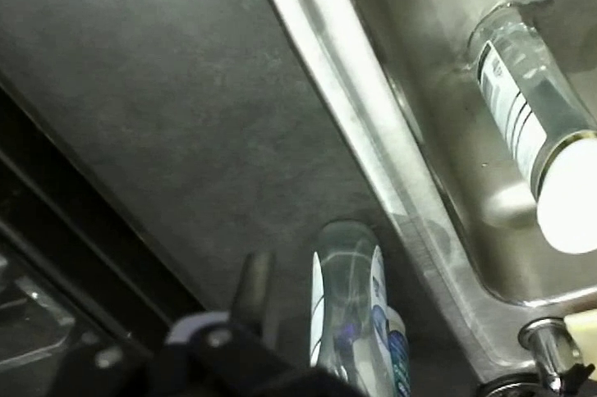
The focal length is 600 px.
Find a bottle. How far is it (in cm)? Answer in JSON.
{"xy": [581, 180], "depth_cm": 32.2}
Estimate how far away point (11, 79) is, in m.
0.38
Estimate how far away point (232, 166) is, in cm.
41.8
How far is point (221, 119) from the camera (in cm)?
39.4
